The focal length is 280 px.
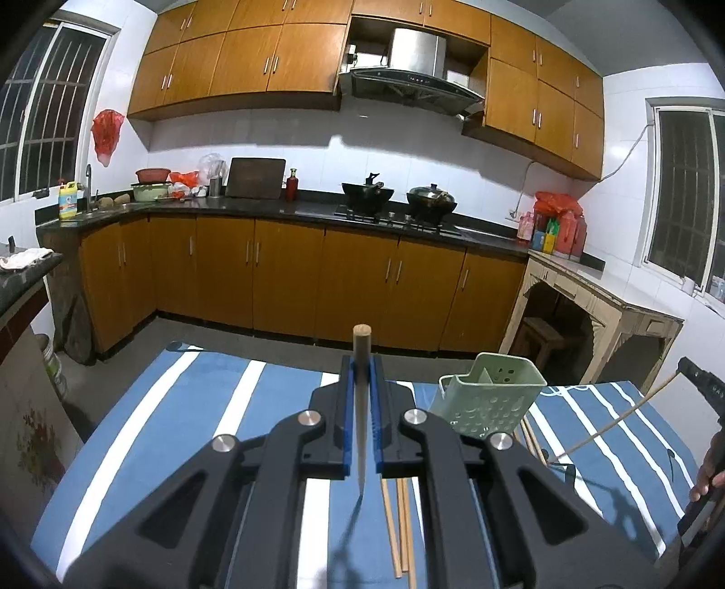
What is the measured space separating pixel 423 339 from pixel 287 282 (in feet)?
2.822

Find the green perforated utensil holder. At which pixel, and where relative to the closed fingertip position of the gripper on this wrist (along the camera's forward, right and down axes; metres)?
(486, 402), offset (0.156, 0.147, 0.091)

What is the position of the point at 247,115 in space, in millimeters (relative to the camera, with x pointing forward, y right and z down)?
(1591, -831, -1313)

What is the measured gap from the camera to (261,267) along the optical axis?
1.440m

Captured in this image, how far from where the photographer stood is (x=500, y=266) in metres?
1.447

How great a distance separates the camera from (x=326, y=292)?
4.938 ft

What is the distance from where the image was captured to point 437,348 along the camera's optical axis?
1.668 m

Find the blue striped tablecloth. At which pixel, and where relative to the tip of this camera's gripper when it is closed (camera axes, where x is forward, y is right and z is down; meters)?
(190, 408), offset (0.194, -0.249, 0.130)

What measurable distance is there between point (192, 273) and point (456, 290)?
1550 mm

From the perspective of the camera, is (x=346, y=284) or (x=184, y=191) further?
(x=184, y=191)

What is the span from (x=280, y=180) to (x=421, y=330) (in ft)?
4.448

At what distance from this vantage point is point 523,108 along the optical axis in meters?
1.258

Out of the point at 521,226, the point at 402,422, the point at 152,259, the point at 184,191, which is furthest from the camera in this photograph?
the point at 521,226

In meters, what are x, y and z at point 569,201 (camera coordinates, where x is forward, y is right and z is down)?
(1.647, 1.638, -0.742)

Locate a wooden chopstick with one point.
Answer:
(361,408)

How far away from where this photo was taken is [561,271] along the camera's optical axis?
3.563 feet

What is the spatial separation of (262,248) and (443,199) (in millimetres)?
1052

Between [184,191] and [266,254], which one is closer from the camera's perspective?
[266,254]

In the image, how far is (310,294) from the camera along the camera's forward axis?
1507mm

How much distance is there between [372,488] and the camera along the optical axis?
10.91 inches
